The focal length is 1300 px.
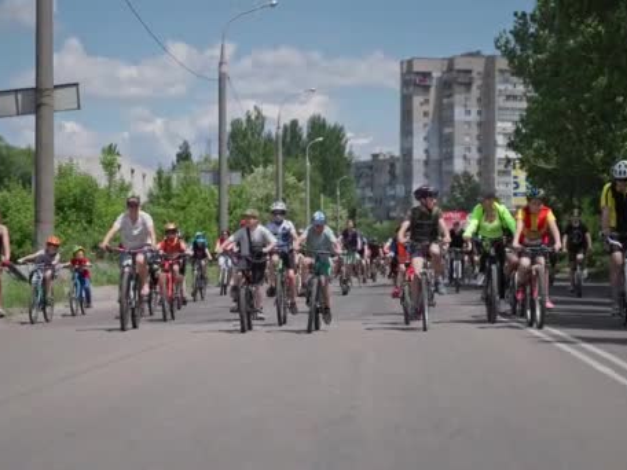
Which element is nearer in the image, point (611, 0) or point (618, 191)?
point (618, 191)

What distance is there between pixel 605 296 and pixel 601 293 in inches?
71.5

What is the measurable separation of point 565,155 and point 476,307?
25.5 meters

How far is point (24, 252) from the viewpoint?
49.9 metres

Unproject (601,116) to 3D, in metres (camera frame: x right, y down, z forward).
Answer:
(9.12, -3.77, 41.52)

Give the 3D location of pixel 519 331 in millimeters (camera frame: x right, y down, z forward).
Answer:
(2558, 1207, 16289)

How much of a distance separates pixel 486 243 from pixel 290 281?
9.02 feet

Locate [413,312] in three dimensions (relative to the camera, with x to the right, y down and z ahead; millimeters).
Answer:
(1312, 1023, 17189)

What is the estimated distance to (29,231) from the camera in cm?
5143

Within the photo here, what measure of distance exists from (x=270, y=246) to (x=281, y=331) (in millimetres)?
1241

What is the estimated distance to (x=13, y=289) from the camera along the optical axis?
22879mm

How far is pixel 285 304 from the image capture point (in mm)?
17918

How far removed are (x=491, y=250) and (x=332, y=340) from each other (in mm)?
3720

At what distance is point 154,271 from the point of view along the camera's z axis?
19.7m

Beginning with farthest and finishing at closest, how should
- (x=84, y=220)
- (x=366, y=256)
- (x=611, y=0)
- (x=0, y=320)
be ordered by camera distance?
(x=84, y=220), (x=366, y=256), (x=611, y=0), (x=0, y=320)

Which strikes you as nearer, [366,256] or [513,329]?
[513,329]

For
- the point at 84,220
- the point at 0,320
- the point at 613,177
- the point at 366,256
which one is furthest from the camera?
the point at 84,220

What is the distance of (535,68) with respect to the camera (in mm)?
53522

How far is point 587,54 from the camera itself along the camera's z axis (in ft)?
106

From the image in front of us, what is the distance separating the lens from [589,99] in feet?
147

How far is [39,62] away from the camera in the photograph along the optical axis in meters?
24.3

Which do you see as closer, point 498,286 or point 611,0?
point 498,286

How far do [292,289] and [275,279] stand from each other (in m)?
0.40
